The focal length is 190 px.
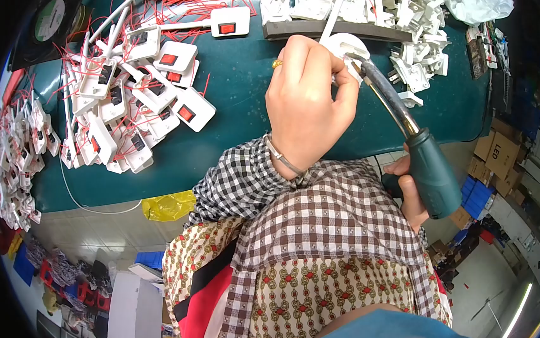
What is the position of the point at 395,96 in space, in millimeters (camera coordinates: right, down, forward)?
(112, -66, 139)

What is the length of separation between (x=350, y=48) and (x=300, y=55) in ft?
0.245

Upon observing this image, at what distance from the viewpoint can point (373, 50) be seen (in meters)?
0.233

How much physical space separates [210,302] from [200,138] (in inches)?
8.33

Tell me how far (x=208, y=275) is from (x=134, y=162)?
169 mm

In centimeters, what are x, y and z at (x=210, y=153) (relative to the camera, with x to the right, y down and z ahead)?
(-8.8, -2.3, 27.8)

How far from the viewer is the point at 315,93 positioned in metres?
0.137

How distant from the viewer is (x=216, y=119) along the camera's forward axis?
255mm

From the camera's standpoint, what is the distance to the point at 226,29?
184mm

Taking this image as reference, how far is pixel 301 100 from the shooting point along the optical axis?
142 mm

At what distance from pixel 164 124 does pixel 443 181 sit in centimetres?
30.1

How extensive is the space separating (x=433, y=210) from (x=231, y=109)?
0.880 ft

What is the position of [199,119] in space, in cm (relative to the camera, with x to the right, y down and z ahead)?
(-8.6, -5.9, 21.9)

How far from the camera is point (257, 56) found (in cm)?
22.3

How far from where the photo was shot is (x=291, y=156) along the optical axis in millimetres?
193

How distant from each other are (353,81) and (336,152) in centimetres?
16.8

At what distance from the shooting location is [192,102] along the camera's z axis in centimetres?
20.7

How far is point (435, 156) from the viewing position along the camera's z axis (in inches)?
4.86
